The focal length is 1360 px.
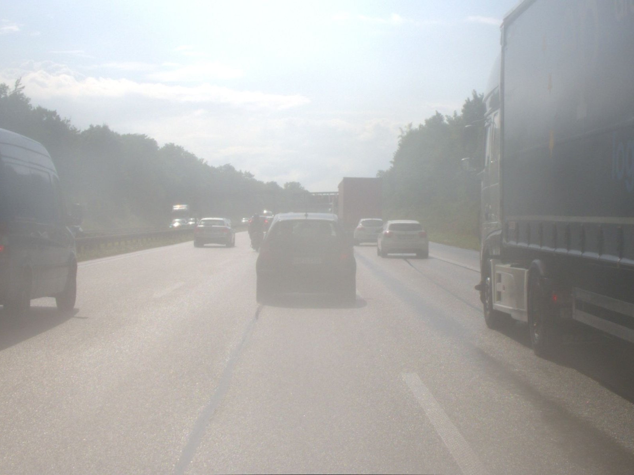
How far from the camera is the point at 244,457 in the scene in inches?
346

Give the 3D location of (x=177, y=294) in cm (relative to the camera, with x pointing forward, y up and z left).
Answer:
(2653, -110, 273)

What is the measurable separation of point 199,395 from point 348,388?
133cm

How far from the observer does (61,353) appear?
1512 cm

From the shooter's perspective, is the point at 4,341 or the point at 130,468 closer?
the point at 130,468

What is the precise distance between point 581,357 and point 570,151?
2.08 m

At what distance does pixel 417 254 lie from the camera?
50266 millimetres

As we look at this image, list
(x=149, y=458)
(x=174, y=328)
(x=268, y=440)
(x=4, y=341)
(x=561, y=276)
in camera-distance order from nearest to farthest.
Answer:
(x=149, y=458), (x=268, y=440), (x=561, y=276), (x=4, y=341), (x=174, y=328)

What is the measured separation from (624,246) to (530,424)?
1733 mm

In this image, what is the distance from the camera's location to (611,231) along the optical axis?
11.5 metres

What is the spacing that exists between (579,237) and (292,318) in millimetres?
8249

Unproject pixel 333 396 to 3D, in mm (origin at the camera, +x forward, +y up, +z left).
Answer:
(11753, -1365, -140)

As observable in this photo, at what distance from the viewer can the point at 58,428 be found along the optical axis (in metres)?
9.80

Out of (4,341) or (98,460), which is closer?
(98,460)

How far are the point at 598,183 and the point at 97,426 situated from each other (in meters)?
4.97

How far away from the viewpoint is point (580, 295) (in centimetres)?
1351

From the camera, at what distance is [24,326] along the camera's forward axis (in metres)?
17.2

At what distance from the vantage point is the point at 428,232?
165ft

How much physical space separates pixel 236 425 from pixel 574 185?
4802 mm

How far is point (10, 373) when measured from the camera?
517 inches

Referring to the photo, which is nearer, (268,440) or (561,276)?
(268,440)

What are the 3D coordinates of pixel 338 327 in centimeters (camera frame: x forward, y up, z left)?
(1872, -123, -30)

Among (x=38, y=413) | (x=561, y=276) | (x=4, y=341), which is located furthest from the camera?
(x=4, y=341)
